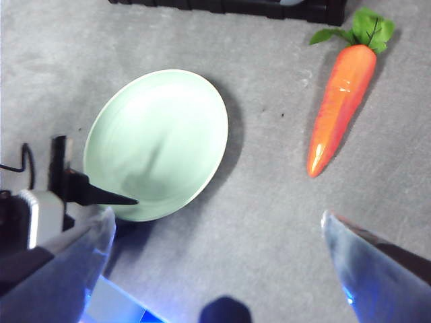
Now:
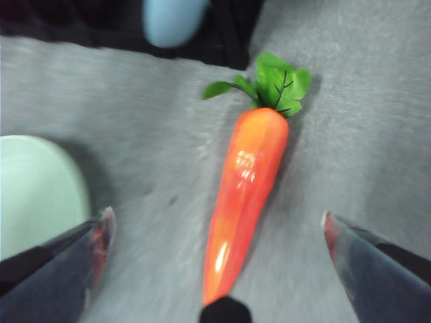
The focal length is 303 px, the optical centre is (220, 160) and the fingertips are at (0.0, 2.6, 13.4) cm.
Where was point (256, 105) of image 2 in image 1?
[352, 44]
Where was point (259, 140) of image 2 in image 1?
[354, 67]
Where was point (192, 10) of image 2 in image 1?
out of view
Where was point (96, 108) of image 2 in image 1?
[223, 55]
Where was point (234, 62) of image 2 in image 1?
[332, 20]
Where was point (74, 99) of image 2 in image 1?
[207, 50]
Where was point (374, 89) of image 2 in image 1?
out of view
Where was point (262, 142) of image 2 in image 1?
[356, 68]
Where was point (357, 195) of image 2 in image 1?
[424, 110]
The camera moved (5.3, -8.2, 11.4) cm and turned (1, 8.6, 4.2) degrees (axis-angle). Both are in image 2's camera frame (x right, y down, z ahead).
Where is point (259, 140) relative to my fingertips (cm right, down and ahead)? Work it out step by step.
Match in image 1: (354, 67)
Lens distortion: small
With the camera's turn undone = (354, 67) rotated by (-1, -8.6, -4.2) degrees = (296, 70)
Disparity in y = 70 - 140 = -70 px
Pixels from centre = 70 - 160 = -90 px
Depth = (focal length · move down - pixels from centre · move ahead) / disparity = (303 · (-8.2) - (-90) · 11.4) / (-70) = (-2484.6 - (-1026)) / (-70) = -1458.6 / (-70) = 20.8 cm
Right of the camera = (x - centre x) · depth / focal length = (259 - 220) · 20.8 / 303 = 2.7 cm
Down from the camera = (y - centre y) · depth / focal length = (140 - 160) · 20.8 / 303 = -1.4 cm
Offset = (right, down, depth) - fingertips = (2.7, -1.4, 20.8) - (0.0, 2.6, 13.4) = (2.7, -4.0, 7.4) cm
Would the fingertips close on that exact spot? no
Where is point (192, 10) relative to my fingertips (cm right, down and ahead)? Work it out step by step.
Match in image 1: out of view, so can't triangulate
Depth by eye ≈ 20.1 cm
Right of the camera = (x - centre x) · depth / focal length = (192 - 220) · 20.1 / 303 = -1.9 cm
Down from the camera = (y - centre y) · depth / focal length = (10 - 160) · 20.1 / 303 = -10.0 cm
Offset = (right, down, depth) - fingertips = (-1.9, -10.0, 20.1) - (0.0, 2.6, 13.4) = (-1.9, -12.6, 6.7) cm
Would the fingertips close on that exact spot? no
